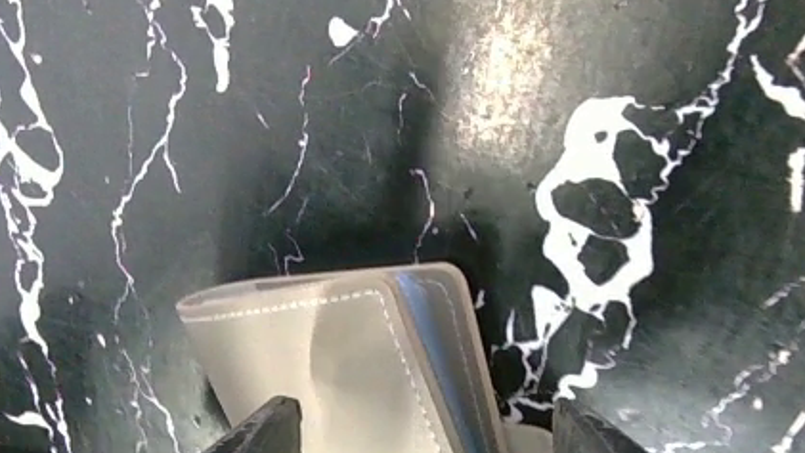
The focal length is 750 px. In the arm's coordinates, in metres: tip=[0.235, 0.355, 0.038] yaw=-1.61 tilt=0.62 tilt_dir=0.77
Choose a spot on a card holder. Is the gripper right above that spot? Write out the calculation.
Card holder: pixel (373, 346)
Going straight down, the gripper lands at: (434, 413)
Error right in the picture ~ -0.013 m
Error up in the picture ~ 0.014 m
Picture right, in the arm's axes = (cos(yaw), sin(yaw)) = (cos(-1.61), sin(-1.61)) = (-0.039, -0.999)
Picture up, in the arm's axes = (-sin(yaw), cos(yaw)) = (0.999, -0.039)
Move = error right * picture right + error up * picture up = -0.013 * (-0.039, -0.999) + 0.014 * (0.999, -0.039) = (0.014, 0.012) m
New position = tip + move = (0.235, 0.355) + (0.014, 0.012) = (0.249, 0.367) m
Distance to move = sqrt(0.014**2 + 0.012**2) = 0.018 m
Lined up (within 0.02 m)? 0.018 < 0.02, so yes
